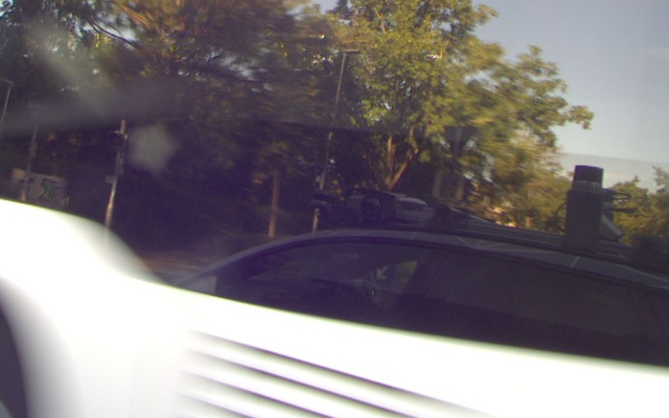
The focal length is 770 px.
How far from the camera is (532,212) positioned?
1488 millimetres

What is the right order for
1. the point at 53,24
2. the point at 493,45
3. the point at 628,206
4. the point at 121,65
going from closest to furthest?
1. the point at 628,206
2. the point at 493,45
3. the point at 121,65
4. the point at 53,24

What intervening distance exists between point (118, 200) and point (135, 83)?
2852 millimetres

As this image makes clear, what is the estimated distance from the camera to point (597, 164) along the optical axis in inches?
60.6

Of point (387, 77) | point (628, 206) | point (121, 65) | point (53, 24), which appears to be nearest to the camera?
point (628, 206)

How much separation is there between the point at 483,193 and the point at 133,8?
3988mm

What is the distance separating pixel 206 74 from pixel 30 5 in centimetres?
322

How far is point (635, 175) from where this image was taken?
158cm

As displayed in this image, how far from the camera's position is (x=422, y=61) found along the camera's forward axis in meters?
1.75

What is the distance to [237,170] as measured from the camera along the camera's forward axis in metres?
1.76

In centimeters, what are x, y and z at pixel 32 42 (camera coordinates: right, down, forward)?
(-222, -117, 537)

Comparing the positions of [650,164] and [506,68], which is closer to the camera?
[506,68]

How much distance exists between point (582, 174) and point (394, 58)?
0.43 metres

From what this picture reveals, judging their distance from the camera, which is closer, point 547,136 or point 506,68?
point 506,68

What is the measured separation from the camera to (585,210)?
155 cm

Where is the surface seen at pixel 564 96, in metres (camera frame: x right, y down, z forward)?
(0.43, -0.21, 1.50)

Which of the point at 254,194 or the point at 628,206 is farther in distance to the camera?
the point at 254,194

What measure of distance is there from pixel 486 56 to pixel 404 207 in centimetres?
33

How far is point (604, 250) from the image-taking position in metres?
1.45

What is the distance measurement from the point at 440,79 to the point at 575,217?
402mm

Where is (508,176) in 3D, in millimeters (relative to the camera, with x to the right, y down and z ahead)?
(323, -60, 1499)

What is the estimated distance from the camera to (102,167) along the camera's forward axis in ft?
6.18

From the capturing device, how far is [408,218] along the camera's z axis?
1.59 meters
